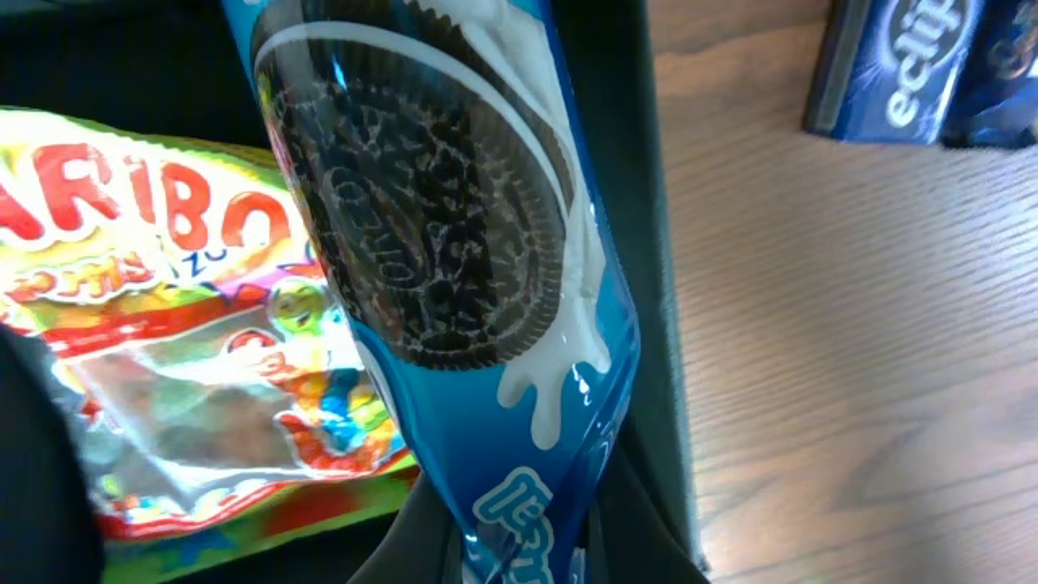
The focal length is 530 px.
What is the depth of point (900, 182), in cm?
20.4
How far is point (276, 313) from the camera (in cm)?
16.0
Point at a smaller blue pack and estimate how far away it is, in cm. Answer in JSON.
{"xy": [896, 49], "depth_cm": 16.1}
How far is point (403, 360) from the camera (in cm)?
6.4
